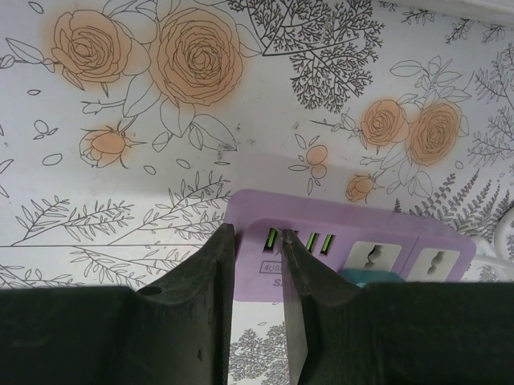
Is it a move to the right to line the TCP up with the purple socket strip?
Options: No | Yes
Yes
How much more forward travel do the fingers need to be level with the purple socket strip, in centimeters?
0.7 cm.
